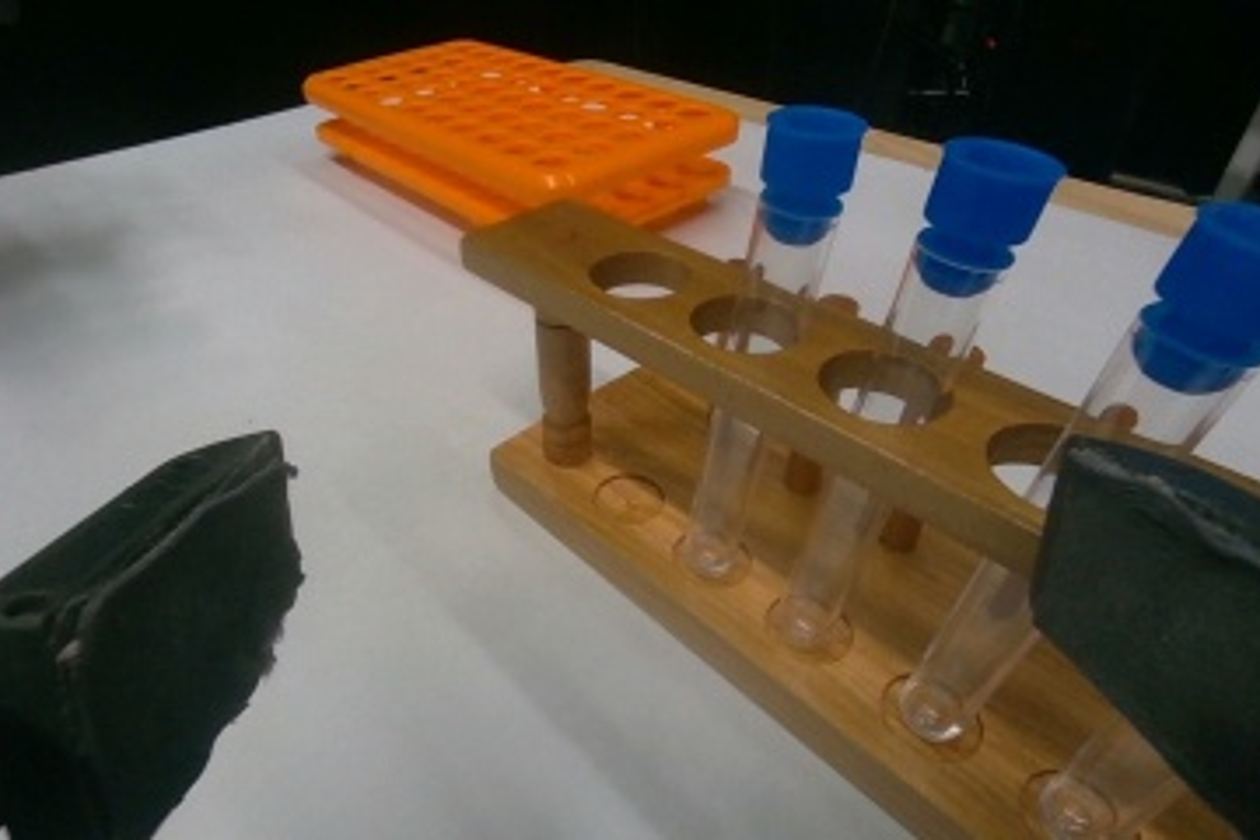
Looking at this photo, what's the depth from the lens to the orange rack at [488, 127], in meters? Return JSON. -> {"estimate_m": 0.367}
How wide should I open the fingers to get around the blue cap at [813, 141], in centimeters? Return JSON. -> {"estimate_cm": 1.5}
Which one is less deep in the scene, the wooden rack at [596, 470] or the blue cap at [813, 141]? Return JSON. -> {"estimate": "blue cap"}
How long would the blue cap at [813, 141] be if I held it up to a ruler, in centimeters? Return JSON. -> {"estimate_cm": 2.2}
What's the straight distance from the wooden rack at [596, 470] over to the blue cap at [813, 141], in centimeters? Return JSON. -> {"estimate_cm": 12.2}
